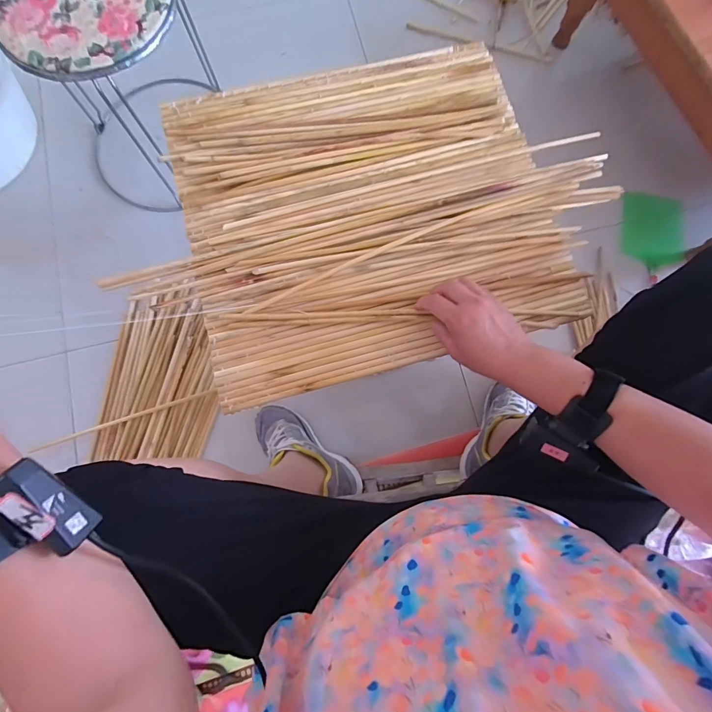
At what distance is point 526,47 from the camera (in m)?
0.938

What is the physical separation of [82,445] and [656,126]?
4.813 ft

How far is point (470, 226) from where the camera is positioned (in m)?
0.487

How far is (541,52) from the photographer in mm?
929

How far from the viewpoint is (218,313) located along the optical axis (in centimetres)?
46.3

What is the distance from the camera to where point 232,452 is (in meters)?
0.847

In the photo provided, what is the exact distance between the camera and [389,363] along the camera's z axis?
0.469 meters

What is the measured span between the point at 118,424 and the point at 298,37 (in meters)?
1.035

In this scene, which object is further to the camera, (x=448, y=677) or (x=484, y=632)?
(x=484, y=632)

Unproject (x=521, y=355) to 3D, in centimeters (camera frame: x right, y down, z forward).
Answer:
(16.7, -0.1, 38.0)

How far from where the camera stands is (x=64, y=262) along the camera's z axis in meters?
0.866

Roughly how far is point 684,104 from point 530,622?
96.5cm

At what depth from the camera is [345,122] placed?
0.518 metres

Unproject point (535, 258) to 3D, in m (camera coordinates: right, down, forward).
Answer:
(0.231, -0.126, 0.484)

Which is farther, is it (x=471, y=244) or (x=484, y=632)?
(x=471, y=244)

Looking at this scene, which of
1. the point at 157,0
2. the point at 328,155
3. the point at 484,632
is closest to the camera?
the point at 484,632

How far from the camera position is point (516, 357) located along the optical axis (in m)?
0.379

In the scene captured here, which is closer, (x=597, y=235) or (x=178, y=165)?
(x=178, y=165)

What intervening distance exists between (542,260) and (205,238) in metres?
0.439

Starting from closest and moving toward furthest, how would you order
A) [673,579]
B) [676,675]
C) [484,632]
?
1. [676,675]
2. [484,632]
3. [673,579]

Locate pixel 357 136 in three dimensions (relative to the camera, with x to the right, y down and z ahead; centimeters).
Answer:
(0.2, -29.7, 50.8)

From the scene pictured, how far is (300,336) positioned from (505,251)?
28.6 cm

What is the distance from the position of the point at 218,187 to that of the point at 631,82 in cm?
101.8
